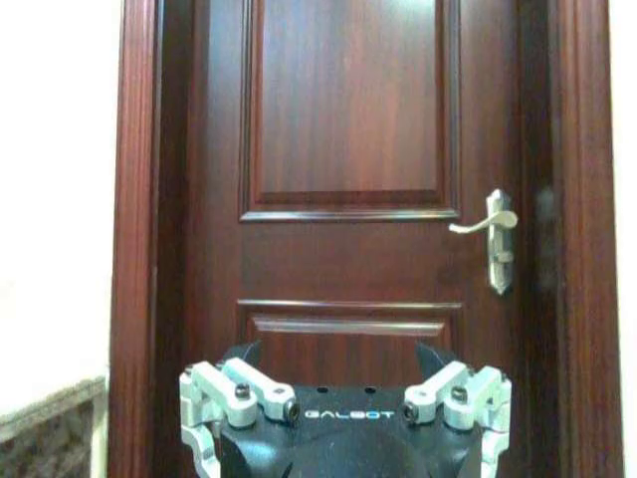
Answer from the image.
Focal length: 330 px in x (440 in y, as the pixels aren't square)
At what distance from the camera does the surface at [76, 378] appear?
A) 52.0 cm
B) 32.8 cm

A)

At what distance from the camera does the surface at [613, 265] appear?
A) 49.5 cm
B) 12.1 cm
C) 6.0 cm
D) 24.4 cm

A)

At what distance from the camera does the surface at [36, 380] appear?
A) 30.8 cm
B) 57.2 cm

B)

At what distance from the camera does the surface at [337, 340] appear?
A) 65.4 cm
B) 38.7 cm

A)

